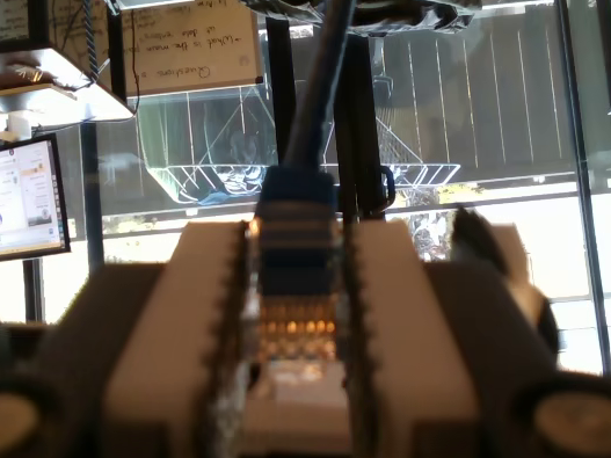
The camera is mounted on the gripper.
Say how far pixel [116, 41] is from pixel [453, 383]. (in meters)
Roughly 2.20 m.

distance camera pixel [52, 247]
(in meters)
Roughly 1.89 m.

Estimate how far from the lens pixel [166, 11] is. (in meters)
Roughly 2.31 m.

